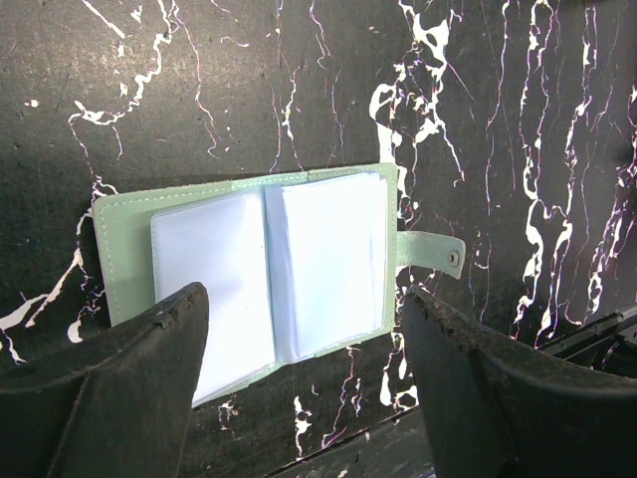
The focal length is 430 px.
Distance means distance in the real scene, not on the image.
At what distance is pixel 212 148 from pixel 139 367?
12.4 cm

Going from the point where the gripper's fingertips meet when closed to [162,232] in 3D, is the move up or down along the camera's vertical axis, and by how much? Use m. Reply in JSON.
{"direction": "up", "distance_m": 0.022}

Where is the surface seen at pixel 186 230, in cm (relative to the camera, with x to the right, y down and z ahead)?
(-5.6, -0.4, 18.3)

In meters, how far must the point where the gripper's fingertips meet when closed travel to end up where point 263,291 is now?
0.069

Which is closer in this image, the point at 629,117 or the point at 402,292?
the point at 402,292

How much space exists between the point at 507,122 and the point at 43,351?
11.71 inches

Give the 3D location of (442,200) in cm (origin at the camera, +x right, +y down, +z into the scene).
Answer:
(7.9, -2.4, 27.6)

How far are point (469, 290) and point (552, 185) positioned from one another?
11.2cm

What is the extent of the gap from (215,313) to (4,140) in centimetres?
10.7

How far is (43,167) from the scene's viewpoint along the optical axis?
0.161 metres

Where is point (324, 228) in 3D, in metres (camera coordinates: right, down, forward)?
(0.003, -0.005, 0.220)

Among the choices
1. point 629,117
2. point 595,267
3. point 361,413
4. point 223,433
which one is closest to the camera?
point 223,433

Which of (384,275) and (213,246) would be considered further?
(384,275)

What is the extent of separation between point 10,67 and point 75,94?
0.021m

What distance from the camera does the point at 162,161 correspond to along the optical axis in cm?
18.3

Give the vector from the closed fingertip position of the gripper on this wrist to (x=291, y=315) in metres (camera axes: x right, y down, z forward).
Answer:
(-0.009, 0.020, 0.071)

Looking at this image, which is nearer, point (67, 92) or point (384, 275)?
point (67, 92)

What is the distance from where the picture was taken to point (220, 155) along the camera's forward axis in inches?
7.70

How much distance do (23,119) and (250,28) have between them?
9.9cm

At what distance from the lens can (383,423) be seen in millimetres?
293

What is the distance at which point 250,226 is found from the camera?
203 millimetres

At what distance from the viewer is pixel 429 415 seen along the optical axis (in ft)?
0.383

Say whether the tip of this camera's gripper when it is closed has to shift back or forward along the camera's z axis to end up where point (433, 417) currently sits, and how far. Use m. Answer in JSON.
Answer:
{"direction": "back", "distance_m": 0.037}

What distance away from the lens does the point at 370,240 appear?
0.788ft

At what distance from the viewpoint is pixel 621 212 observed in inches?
15.86

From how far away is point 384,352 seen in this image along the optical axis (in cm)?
27.7

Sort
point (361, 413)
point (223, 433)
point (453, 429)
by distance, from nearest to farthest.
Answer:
point (453, 429) → point (223, 433) → point (361, 413)
